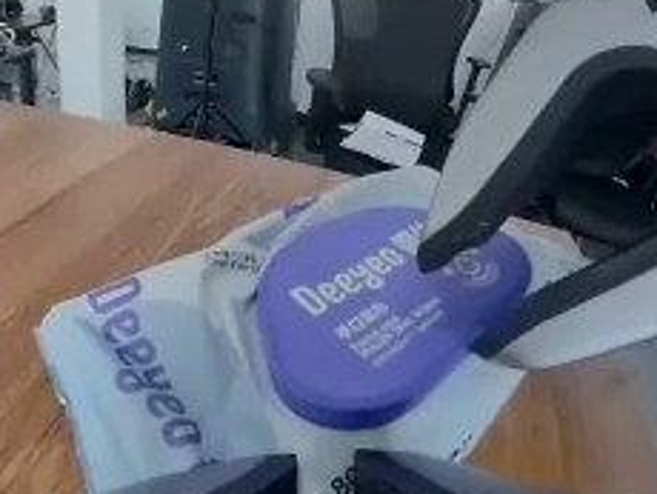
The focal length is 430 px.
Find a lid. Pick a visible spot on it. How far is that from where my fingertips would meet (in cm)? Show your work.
Where the fingertips would meet: pixel (349, 436), depth ~ 11.0 cm
Lid: pixel (361, 329), depth ~ 12.0 cm
Forward = object depth - fingertip depth = 12.0 - 11.0 = 1.0 cm
Right of the fingertips ~ 0.4 cm
Down from the fingertips ~ -2.8 cm
Distance = sqrt(forward**2 + right**2 + down**2) = sqrt(1.0**2 + 0.4**2 + (-2.8)**2) = 3.0 cm
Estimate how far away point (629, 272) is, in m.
0.089
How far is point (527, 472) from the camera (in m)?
0.123
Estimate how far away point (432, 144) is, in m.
1.463
